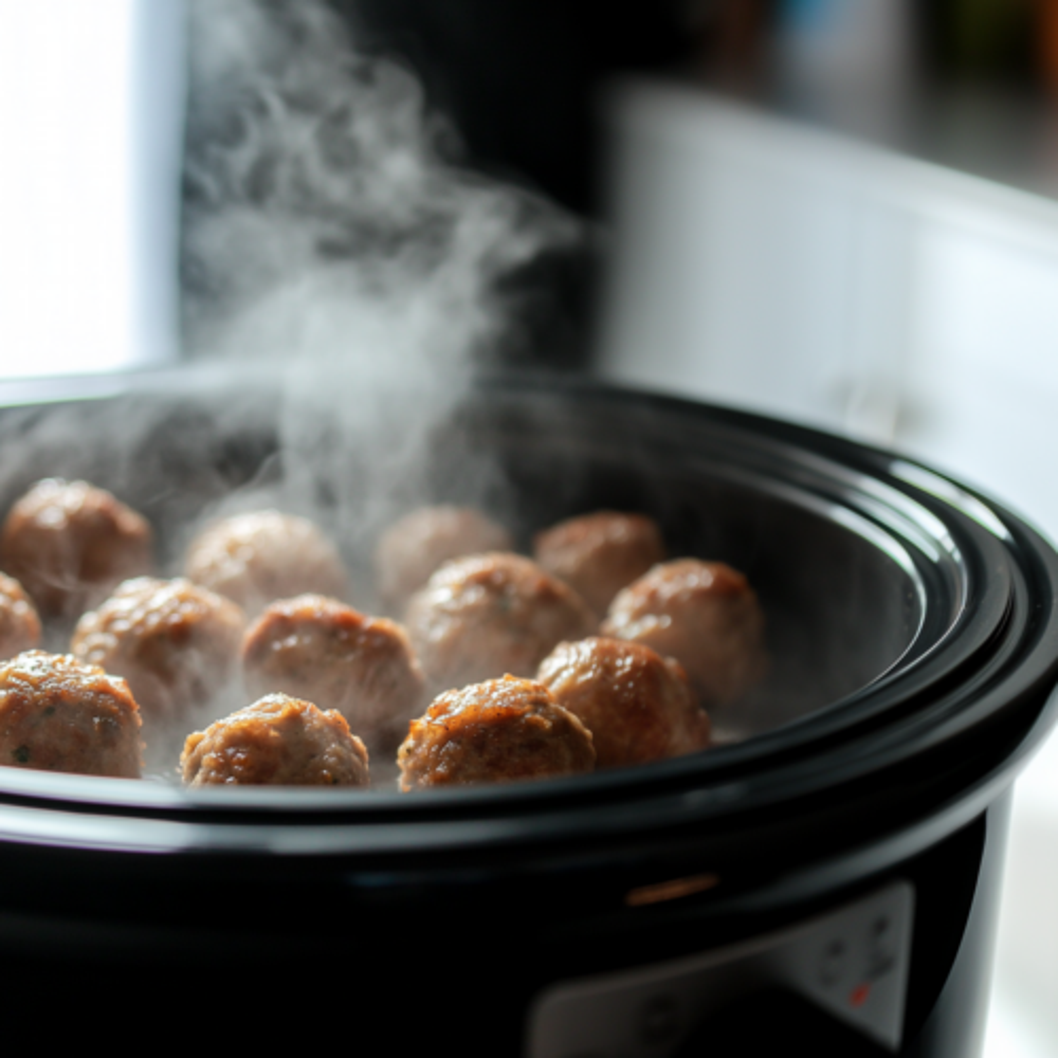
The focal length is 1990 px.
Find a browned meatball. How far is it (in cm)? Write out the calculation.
Location: (494, 737)
Edges: (400, 748), (587, 728)
Span in pixels = sqrt((587 - 400)^2 + (748 - 728)^2) = 188 px
Real span ≈ 3.9 cm
Depth = focal length * real span / span in pixels = 1990 * 3.9 / 188 = 41.3 cm
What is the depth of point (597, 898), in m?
0.345
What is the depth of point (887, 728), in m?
0.379
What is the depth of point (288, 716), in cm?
41.5
